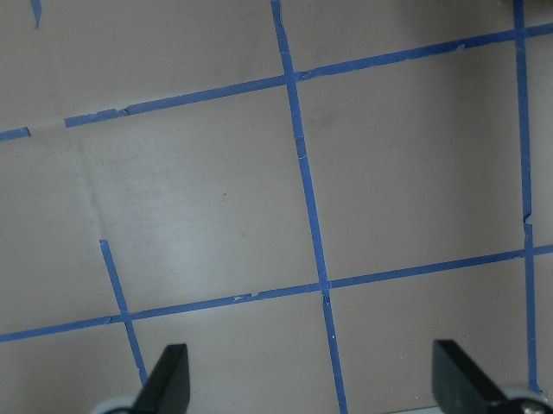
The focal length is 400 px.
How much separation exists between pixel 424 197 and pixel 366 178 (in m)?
0.07

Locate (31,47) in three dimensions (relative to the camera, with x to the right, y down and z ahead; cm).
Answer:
(-25.8, -16.7, 41.8)

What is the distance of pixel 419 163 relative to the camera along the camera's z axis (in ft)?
1.44

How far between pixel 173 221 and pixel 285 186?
0.443ft

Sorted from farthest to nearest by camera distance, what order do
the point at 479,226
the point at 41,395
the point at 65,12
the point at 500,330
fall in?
1. the point at 41,395
2. the point at 500,330
3. the point at 479,226
4. the point at 65,12

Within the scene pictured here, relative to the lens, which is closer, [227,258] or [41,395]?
[227,258]

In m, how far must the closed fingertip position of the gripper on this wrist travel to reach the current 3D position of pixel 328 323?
0.34

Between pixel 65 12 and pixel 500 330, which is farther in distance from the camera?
pixel 500 330

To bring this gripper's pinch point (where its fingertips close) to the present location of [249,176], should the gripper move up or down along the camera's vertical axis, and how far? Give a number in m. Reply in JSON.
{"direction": "up", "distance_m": 0.092}

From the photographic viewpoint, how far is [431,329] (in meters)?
0.49

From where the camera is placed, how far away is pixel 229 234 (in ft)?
1.52

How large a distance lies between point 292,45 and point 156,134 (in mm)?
172

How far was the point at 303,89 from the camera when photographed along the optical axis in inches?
16.61

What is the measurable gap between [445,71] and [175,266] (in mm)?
366

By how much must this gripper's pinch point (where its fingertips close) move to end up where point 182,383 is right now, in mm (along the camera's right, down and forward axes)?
(-45, 3, -22)

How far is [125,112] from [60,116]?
72mm

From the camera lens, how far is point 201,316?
1.609 ft

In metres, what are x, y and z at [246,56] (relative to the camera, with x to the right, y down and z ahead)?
(-0.033, -0.156, 0.415)

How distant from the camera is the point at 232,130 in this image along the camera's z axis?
434 mm

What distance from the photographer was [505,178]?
17.32 inches

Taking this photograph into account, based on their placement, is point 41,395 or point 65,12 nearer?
point 65,12

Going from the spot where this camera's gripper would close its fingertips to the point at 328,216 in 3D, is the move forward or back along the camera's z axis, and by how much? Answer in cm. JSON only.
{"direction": "forward", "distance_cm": 29.5}

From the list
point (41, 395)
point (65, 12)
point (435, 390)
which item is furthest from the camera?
point (41, 395)

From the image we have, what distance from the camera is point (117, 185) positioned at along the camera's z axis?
0.45m

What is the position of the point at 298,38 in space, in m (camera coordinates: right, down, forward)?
(0.021, -0.172, 0.410)

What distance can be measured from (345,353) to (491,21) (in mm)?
403

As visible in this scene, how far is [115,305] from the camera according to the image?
0.49 metres
